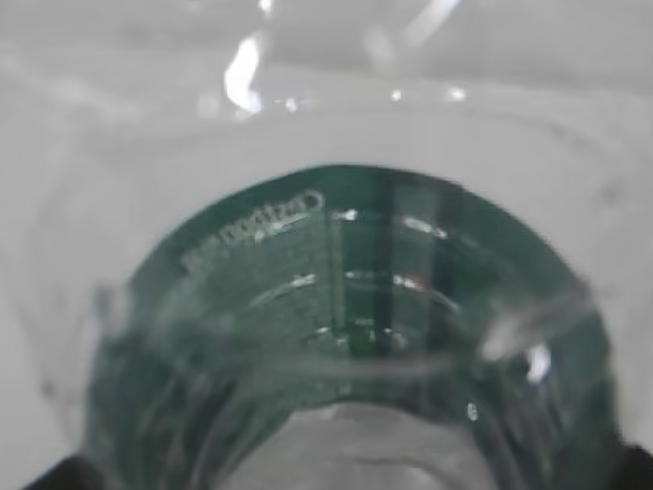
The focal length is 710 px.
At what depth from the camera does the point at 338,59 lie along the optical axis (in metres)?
0.334

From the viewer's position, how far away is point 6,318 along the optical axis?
209mm

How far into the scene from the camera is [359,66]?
0.335 m

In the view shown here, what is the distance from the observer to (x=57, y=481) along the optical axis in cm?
8.3

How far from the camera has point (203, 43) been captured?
1.083ft

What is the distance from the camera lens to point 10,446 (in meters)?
0.176

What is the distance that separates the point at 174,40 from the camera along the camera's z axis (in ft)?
1.078

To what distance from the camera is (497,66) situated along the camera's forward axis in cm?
33.0

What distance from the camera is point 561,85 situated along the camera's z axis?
33.1 centimetres
